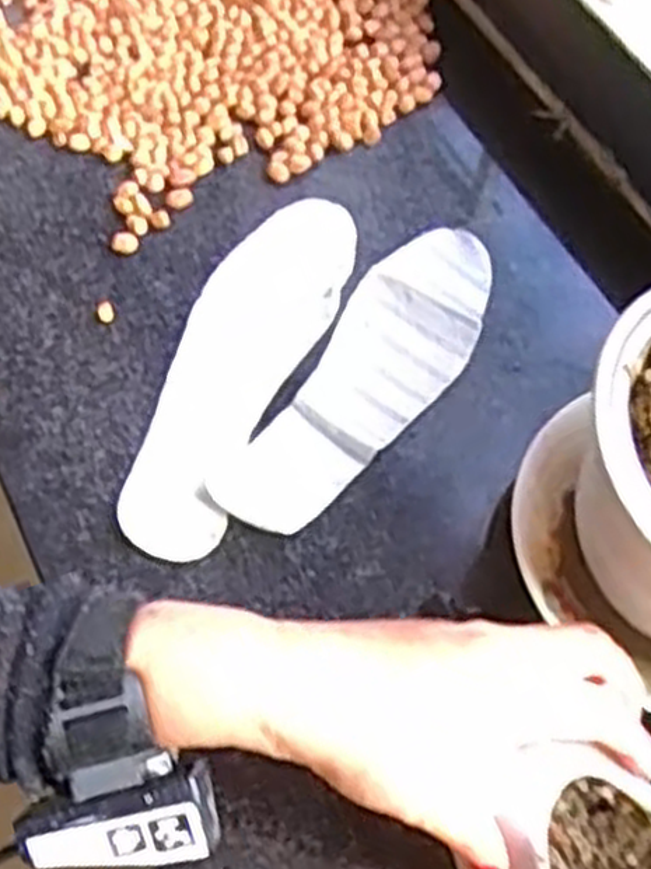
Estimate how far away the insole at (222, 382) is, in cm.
55.5
